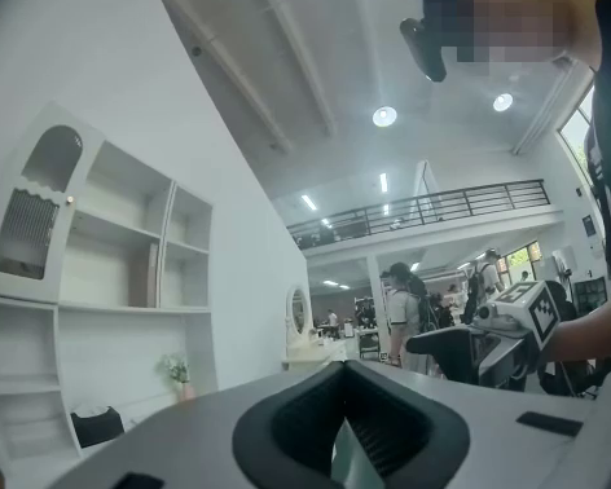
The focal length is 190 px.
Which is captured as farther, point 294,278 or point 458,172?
point 458,172

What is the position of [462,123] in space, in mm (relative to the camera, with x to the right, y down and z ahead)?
(3964, -3380, 3782)

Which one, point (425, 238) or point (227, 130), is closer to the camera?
point (227, 130)

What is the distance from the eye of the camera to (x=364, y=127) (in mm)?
4575

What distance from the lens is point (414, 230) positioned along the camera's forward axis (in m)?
4.129

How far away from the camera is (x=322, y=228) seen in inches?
221.63

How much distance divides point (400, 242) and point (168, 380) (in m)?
4.683

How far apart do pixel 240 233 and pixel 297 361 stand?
4.692 ft

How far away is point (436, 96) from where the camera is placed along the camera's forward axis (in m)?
3.587

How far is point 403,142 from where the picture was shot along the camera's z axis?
14.845 ft

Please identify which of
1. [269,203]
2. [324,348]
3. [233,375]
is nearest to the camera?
[233,375]

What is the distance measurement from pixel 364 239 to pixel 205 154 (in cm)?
391.3

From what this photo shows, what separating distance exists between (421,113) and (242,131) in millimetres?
4703

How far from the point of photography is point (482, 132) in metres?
3.700

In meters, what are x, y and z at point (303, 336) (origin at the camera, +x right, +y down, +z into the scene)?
(-0.051, 1.232, 2.433)

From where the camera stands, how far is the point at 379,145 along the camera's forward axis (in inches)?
185.67

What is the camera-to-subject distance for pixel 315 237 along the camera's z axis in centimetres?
568.3

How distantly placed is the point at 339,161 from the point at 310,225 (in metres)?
2.043

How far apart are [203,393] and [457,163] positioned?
6.456 metres

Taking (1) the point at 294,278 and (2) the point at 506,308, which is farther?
(1) the point at 294,278

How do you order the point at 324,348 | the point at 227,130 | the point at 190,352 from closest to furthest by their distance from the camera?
the point at 190,352 → the point at 227,130 → the point at 324,348

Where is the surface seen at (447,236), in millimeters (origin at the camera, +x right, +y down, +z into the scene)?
(3235, -268, 3791)

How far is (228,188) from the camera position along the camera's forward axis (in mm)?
1898
